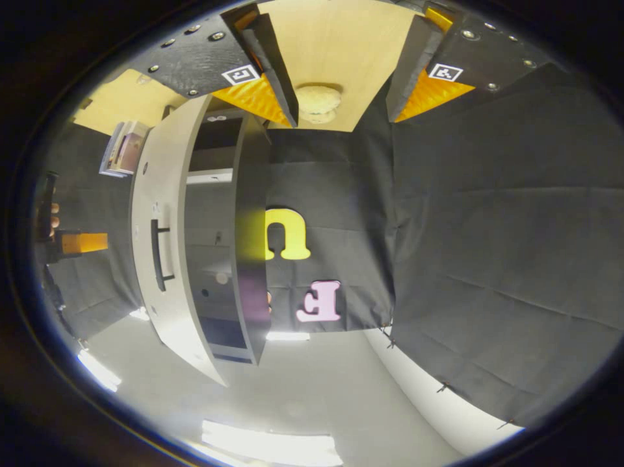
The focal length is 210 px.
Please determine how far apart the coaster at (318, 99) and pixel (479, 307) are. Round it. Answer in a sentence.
That's roughly 98 cm.
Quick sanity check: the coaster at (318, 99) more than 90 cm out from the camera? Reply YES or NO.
NO.
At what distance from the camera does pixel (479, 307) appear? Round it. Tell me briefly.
53 cm from the camera.
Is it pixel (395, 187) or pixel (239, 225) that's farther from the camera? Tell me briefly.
Farther: pixel (395, 187)
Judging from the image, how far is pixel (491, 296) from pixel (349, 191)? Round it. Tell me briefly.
Just about 88 cm.
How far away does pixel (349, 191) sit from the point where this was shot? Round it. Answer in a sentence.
It's 107 cm away.
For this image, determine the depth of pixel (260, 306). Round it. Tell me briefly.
Roughly 72 cm.
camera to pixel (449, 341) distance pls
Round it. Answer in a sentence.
That's 67 cm.
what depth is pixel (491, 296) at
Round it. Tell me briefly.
Approximately 48 cm.
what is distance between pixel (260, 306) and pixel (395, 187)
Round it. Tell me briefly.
Just about 93 cm.
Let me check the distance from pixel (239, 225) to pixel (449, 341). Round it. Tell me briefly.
Roughly 100 cm.
